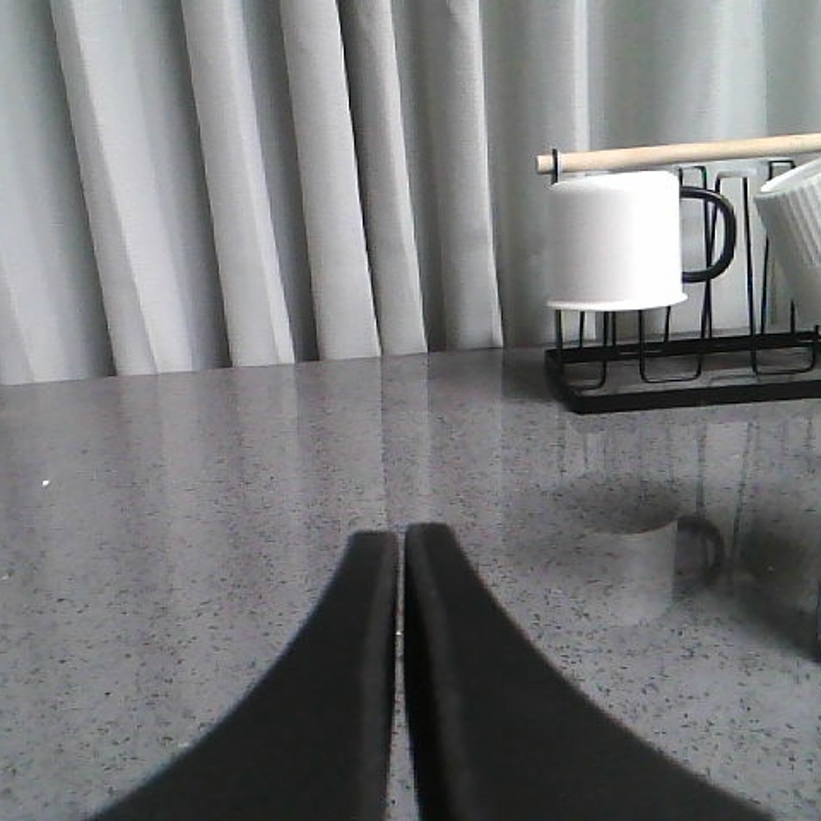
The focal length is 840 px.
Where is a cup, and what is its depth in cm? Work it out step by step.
Position in the image: (808, 206)
Edges: (797, 312), (810, 162)
Apparent size = sqrt((810 - 797)**2 + (312 - 162)**2) = 151 px
Real size ~ 10.1 cm
Distance from the camera = focal length * real size / apparent size = 840 * 10.1 / 151 = 56.2 cm
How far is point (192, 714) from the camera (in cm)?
31.0
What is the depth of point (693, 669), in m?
0.32
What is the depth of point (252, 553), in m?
0.43
